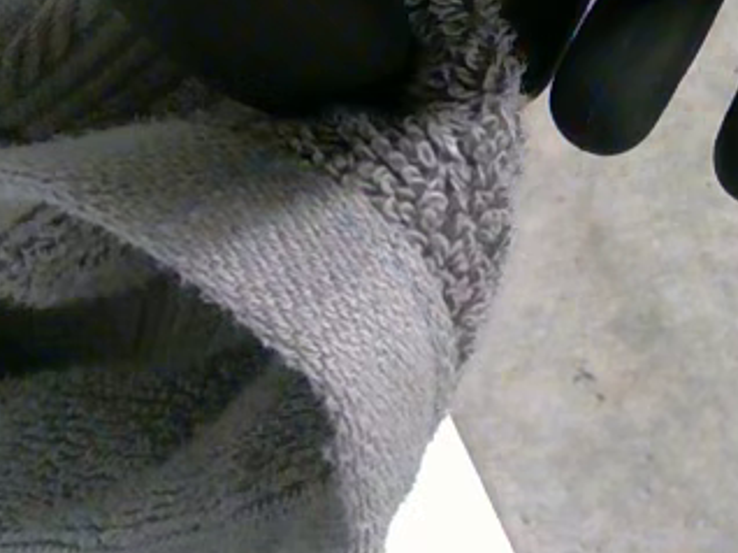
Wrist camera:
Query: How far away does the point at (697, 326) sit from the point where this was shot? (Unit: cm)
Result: 61.7 cm
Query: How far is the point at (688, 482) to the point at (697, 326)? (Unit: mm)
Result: 112 mm
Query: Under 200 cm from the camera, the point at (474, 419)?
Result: yes
